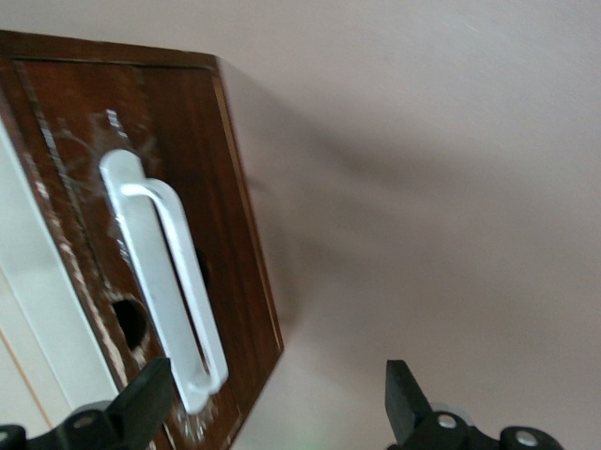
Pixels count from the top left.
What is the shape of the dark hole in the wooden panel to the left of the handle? The hole is round.
Distance between end-effector fingertips and the handle at pixel (164,281)? about 116 mm
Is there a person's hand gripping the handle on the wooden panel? No, there is not.
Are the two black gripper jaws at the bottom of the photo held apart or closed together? Held apart.
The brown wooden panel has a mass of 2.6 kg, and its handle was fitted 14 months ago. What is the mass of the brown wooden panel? The brown wooden panel has a mass of 2.6 kg.
